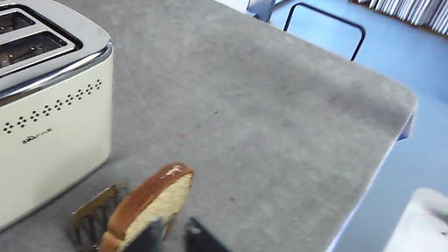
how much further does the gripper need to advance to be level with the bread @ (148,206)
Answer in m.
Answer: Roughly 0.170 m ahead of the tips.
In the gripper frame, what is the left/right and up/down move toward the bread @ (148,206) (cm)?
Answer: Go 2.1 cm left and 8.2 cm down.
